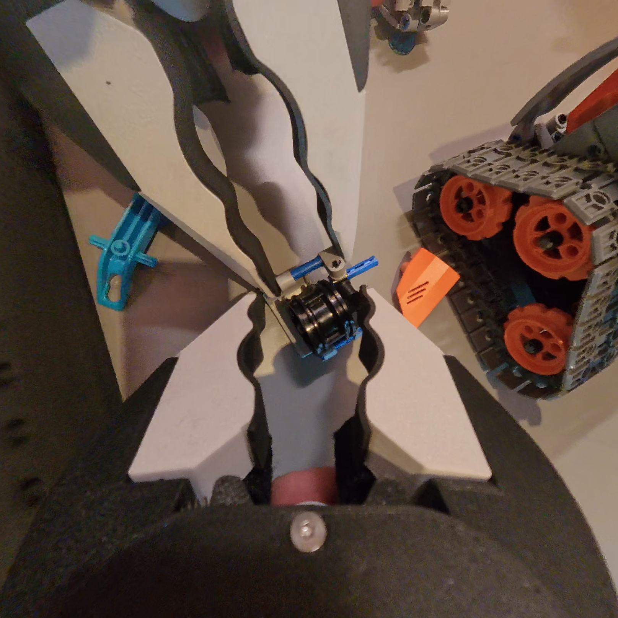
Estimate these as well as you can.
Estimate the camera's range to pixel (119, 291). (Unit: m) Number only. 0.145
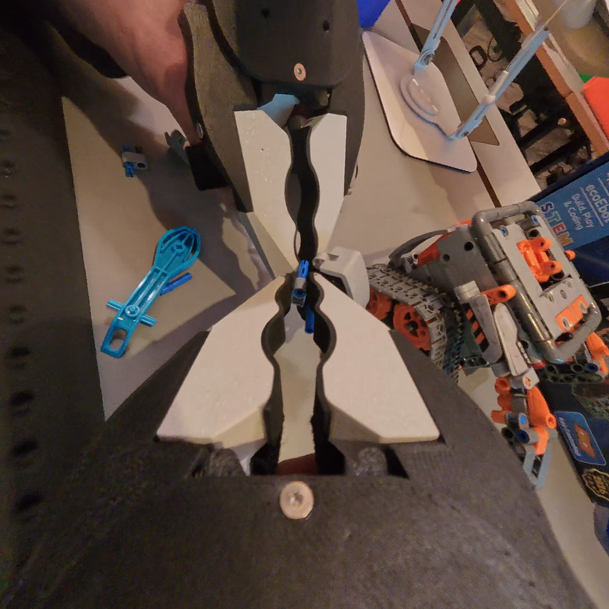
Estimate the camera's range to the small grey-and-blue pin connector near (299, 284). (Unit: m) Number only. 0.140
